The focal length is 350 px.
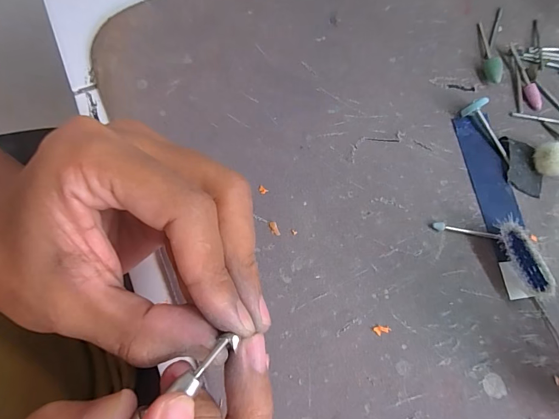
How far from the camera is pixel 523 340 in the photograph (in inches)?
6.81

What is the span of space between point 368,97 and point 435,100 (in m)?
0.040

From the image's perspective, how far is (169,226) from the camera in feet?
0.348

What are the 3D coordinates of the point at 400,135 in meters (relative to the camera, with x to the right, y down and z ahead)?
(0.069, -0.042, 0.199)

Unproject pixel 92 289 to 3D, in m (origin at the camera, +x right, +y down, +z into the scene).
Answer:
(-0.062, 0.027, 0.117)

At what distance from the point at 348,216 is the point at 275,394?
0.309 feet

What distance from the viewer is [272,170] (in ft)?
0.632

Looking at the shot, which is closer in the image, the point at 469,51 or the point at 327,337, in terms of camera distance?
the point at 327,337

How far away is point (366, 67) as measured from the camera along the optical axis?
211mm

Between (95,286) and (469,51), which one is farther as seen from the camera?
(469,51)

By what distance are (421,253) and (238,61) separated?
151 millimetres

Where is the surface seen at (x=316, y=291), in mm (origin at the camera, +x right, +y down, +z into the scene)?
(19, 41, 176)

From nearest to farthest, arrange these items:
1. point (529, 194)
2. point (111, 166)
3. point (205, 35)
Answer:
1. point (111, 166)
2. point (529, 194)
3. point (205, 35)

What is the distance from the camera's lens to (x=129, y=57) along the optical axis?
206 mm

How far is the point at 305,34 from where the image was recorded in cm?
21.5

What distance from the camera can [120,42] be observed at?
0.682 feet

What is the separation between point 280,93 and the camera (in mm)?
205

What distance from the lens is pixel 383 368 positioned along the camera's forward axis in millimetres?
167

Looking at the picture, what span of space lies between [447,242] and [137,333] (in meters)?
0.155

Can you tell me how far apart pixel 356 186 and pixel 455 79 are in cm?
9.3

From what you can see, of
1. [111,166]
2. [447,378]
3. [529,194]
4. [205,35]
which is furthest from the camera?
[205,35]

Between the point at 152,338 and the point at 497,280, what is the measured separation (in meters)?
0.168

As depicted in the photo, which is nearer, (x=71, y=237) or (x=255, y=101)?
(x=71, y=237)
